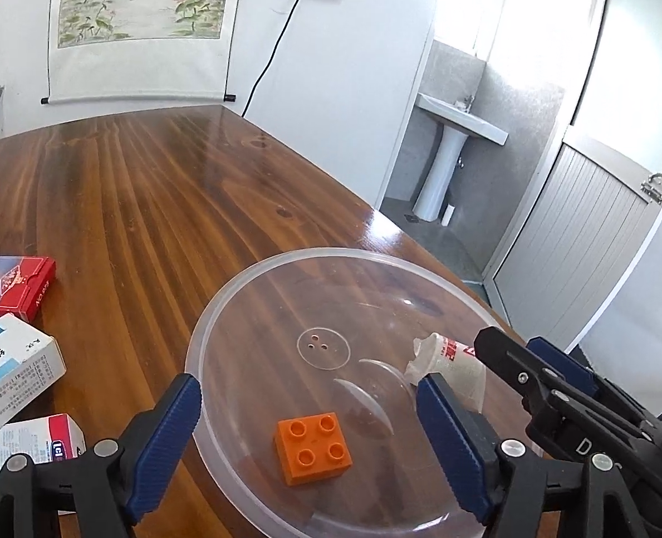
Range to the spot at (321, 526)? 13.5 cm.
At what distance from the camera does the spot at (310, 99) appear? 108.0 cm.
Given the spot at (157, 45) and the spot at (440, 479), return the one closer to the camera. The spot at (440, 479).
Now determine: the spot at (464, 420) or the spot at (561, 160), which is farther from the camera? The spot at (561, 160).
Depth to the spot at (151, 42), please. 84.8 cm.
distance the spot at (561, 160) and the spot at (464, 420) 160.9 cm.
